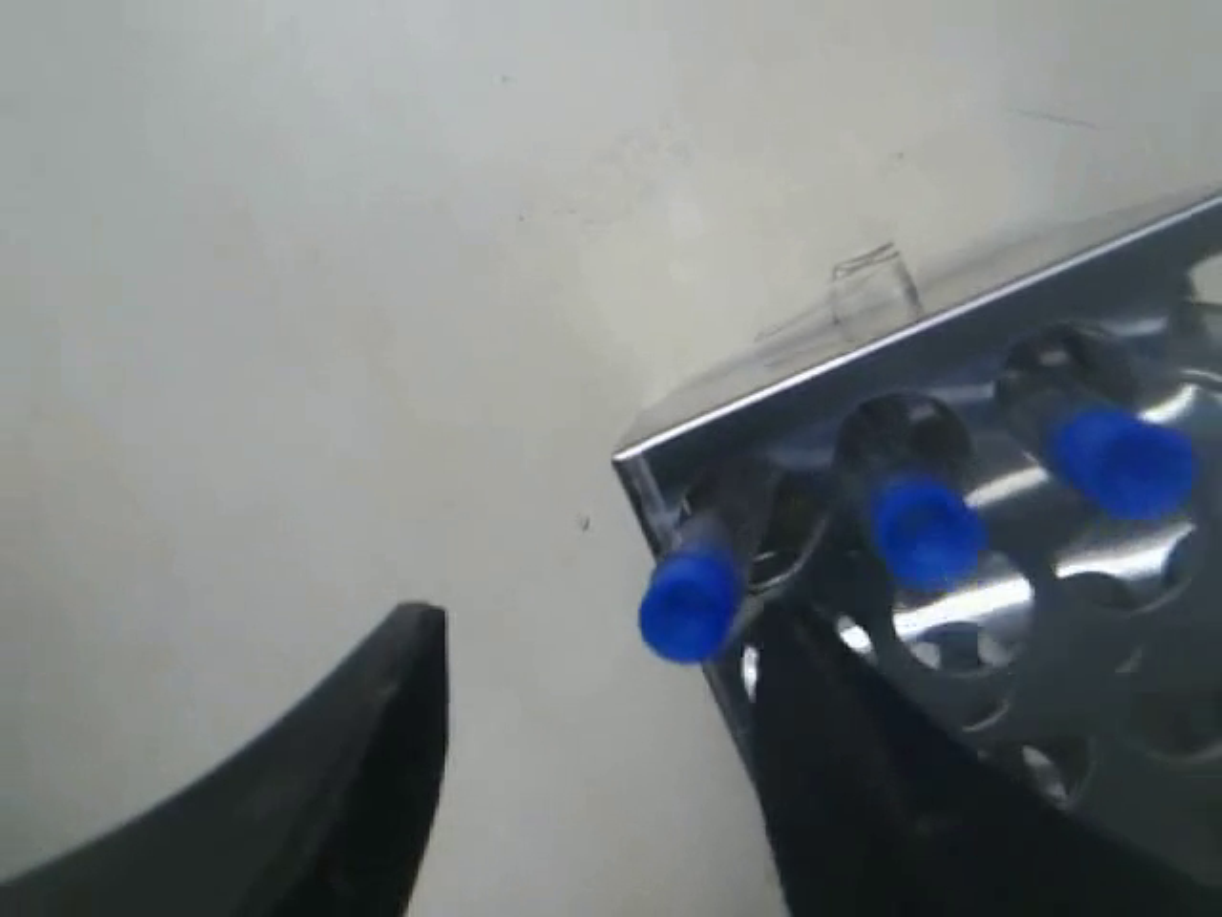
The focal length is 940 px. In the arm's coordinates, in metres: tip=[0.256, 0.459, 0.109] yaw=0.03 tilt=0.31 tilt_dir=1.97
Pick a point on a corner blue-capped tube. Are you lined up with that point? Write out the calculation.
Corner blue-capped tube: at (688, 602)
Spot straight below the gripper: (650, 519)
Gap right in the picture ~ 0.010 m
Gap up in the picture ~ 0.012 m (as if seen from straight overhead; perspective puts the point's pixel below the landing spot)
Picture right, in the arm's axes = (cos(yaw), sin(yaw)) = (cos(0.03), sin(0.03)) = (1.000, 0.030)
Picture up, in the arm's axes = (-sin(yaw), cos(yaw)) = (-0.030, 1.000)
Move = gap right * picture right + gap up * picture up = 0.010 * (1.000, 0.030) + 0.012 * (-0.030, 1.000) = (0.010, 0.012) m
New position = tip + move = (0.256, 0.459) + (0.010, 0.012) = (0.266, 0.471) m
Distance to move = sqrt(0.010**2 + 0.012**2) = 0.016 m
Lined up (within 0.02 m)? 0.016 < 0.02, so yes
